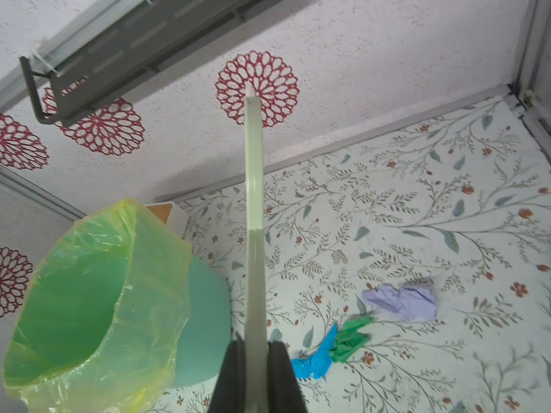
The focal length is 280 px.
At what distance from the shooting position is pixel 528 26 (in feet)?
1.521

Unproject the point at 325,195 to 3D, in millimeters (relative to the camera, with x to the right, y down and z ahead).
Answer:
(100, -22, 571)

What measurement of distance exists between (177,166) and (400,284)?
582 mm

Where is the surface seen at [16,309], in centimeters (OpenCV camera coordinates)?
(-70.6, 26.3, 71.0)

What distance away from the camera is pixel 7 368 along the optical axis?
0.330 meters

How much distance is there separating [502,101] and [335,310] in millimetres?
451

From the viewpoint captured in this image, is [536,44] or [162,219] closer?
[536,44]

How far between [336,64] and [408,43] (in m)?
0.123

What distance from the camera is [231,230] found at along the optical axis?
63.5 centimetres

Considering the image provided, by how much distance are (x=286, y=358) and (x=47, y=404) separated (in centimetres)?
36.6

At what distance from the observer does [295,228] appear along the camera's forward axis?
22.18 inches

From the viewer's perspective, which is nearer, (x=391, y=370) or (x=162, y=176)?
(x=391, y=370)

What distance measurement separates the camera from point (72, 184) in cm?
78.4

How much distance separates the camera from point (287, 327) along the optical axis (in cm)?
47.4

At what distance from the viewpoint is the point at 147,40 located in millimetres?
398

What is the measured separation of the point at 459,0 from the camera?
441 millimetres

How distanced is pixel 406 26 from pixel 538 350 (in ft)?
1.524

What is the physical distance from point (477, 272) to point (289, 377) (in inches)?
16.78

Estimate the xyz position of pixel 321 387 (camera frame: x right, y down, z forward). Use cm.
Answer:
(6.6, 24.7, 41.2)

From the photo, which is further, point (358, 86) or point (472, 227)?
point (358, 86)

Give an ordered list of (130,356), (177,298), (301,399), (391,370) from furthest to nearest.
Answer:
(391,370) → (177,298) → (130,356) → (301,399)

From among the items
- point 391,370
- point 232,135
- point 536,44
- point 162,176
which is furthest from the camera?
point 162,176

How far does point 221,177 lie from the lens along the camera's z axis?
0.770 meters
